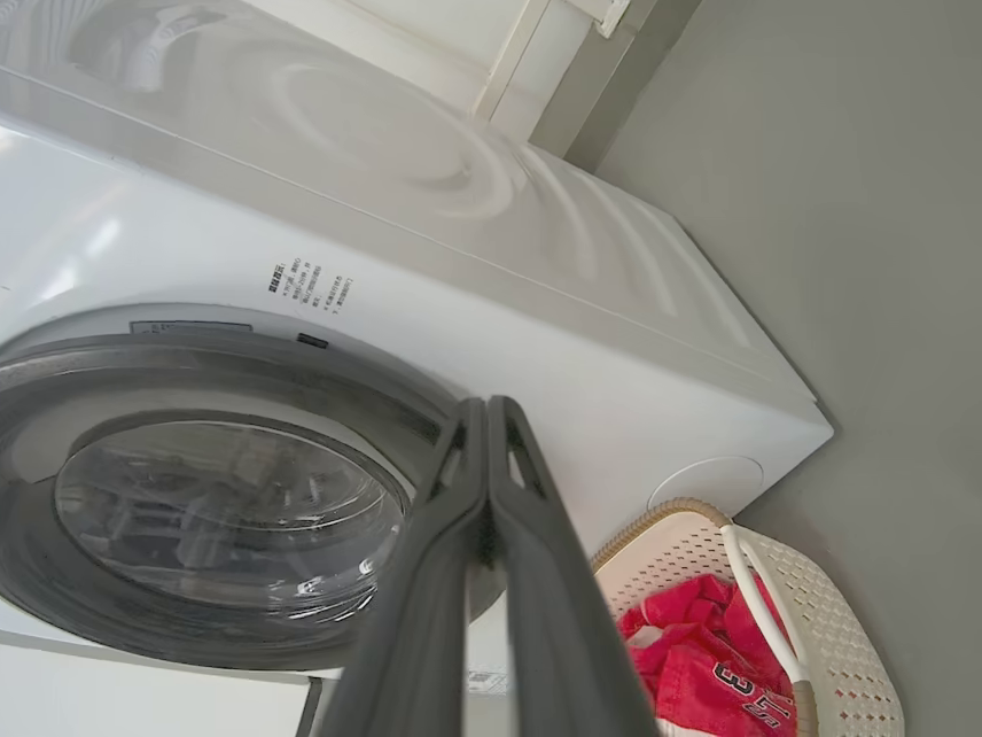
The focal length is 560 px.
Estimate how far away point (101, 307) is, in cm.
36.6
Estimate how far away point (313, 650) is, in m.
0.604
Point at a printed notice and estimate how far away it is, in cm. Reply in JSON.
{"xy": [309, 285], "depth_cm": 36.8}
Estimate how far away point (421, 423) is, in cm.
40.4
